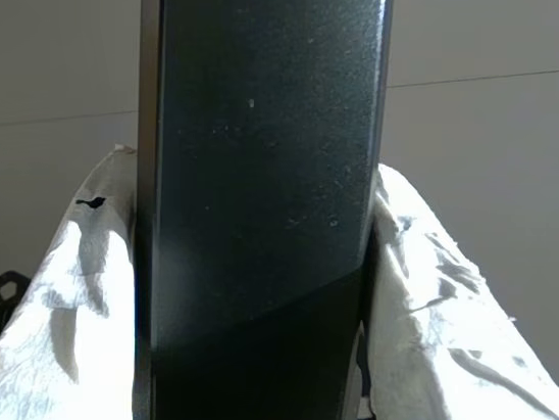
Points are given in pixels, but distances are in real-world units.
| range point <14, 42> to point <417, 32> | 59.1 centimetres |
| point <417, 32> distance from lens | 85.2 centimetres |
| point <22, 58> distance from viewpoint | 97.6 centimetres |
| point <466, 122> range from camera | 87.4 centimetres |
